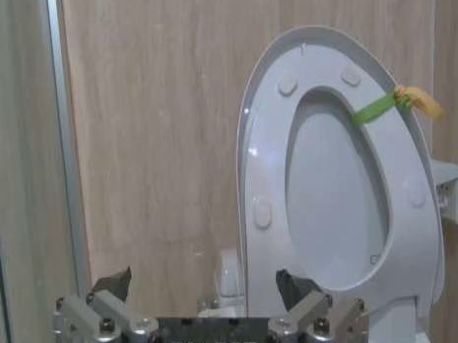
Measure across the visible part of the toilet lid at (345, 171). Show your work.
Real span ≈ 36.7 cm
Edges: (239, 177), (429, 168)
Apparent span = √((429 - 239)² + (177 - 168)²) = 190 px
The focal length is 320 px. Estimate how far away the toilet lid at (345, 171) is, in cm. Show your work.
Depth = focal length · real span / apparent span = 320 · 36.7 / 190 = 61.8 cm
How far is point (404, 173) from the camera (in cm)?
60.7
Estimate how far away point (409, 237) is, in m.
0.59
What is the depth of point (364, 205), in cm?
65.9
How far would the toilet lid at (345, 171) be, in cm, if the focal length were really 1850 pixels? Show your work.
Depth = focal length · real span / apparent span = 1850 · 36.7 / 190 = 357.3 cm
